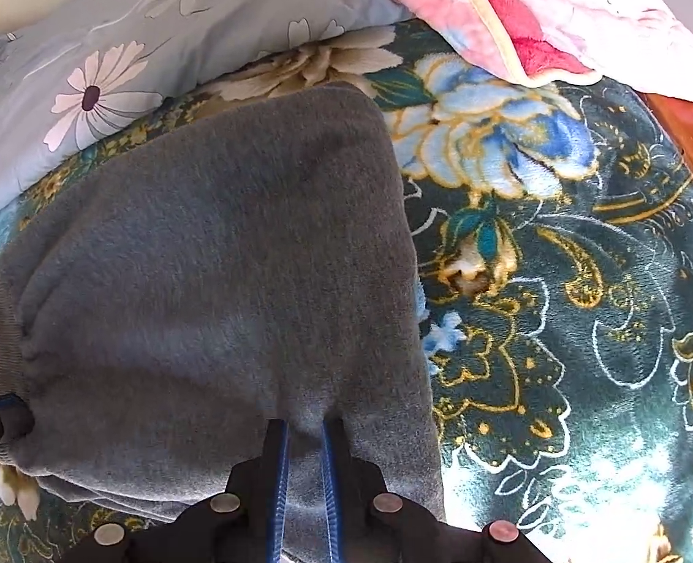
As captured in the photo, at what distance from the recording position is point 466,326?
9.39 inches

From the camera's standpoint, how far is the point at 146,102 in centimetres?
36.4

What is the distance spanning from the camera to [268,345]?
0.12 meters

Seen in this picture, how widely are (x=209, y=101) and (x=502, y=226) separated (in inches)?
13.31

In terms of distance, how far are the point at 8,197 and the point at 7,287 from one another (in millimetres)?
465

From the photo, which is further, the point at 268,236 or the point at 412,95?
the point at 412,95

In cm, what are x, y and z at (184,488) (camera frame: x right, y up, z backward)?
(-6.0, -7.6, -11.5)

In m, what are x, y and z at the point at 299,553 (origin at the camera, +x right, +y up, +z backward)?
(-0.015, -0.102, -0.114)

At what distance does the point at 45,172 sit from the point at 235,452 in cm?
53.7

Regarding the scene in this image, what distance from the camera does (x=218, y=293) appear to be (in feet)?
0.43

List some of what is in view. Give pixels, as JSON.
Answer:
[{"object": "ribbed band", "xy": [2, 329]}]

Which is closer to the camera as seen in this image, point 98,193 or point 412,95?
point 98,193

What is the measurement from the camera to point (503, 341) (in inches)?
9.03

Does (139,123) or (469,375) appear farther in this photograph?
(139,123)

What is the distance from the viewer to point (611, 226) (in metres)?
0.24

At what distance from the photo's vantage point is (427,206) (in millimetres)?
278

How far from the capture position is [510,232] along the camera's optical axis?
25.7cm
